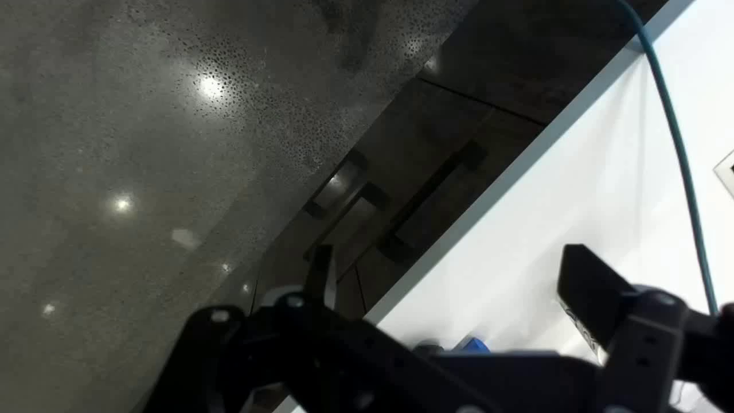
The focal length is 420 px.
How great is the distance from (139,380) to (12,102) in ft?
3.398

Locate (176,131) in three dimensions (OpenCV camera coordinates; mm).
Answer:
(-576, -233, 1254)

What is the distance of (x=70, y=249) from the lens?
4.414 ft

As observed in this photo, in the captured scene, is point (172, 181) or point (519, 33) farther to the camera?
point (172, 181)

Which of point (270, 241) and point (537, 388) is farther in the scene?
point (270, 241)

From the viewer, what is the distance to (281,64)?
122.2 cm

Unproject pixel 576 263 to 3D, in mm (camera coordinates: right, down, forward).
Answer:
(72, 19, 147)

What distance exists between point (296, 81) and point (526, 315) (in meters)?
0.944

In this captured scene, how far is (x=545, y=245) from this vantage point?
0.560 meters

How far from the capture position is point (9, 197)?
4.116 ft

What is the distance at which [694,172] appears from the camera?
1.786 feet

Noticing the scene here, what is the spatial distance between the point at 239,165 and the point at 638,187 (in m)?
1.092

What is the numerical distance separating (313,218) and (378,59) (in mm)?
523

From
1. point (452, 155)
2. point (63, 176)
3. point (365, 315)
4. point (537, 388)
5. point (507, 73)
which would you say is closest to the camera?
point (537, 388)

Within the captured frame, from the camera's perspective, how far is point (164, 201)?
1.330 meters

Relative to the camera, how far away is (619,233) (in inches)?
22.39

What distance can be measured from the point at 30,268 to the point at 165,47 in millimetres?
845

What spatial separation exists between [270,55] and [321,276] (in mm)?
1203

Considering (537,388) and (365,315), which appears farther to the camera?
(365,315)

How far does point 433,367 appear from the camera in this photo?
82mm

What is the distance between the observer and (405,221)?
670mm

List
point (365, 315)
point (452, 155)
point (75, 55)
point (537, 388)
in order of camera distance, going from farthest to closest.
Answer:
1. point (75, 55)
2. point (452, 155)
3. point (365, 315)
4. point (537, 388)

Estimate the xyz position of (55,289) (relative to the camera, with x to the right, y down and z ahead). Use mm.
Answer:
(-1038, 264, 1391)
